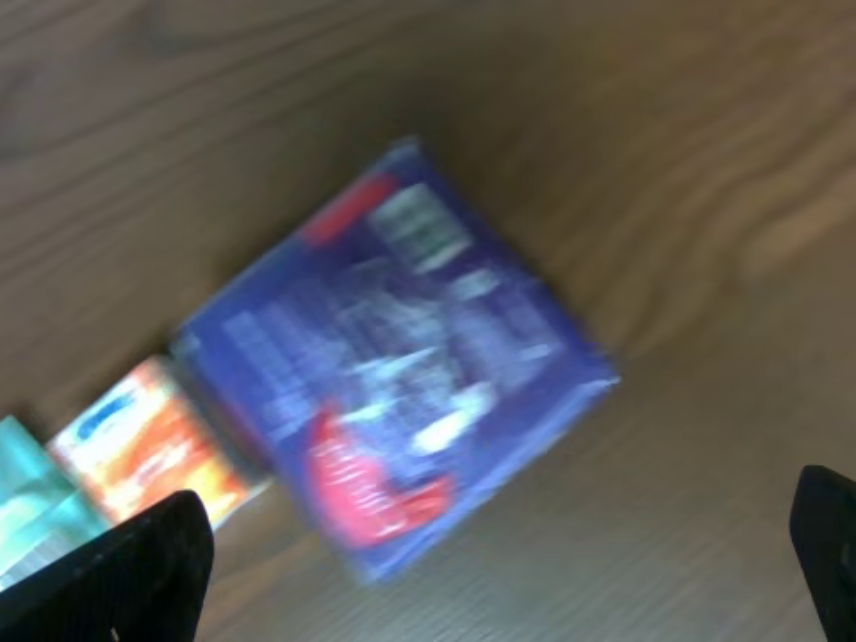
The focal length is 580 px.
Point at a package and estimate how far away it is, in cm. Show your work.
Location: (396, 362)
Edge pixels: (290, 238), (498, 485)
Size in the image = sqrt((498 - 290)^2 + (485 - 238)^2) = 323 px
Physical size: about 12.2 cm
Distance = focal length * physical size / size in the image = 580 * 12.2 / 323 = 21.9 cm
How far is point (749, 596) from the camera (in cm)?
25.6
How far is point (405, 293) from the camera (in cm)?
21.5
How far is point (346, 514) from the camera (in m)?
0.209
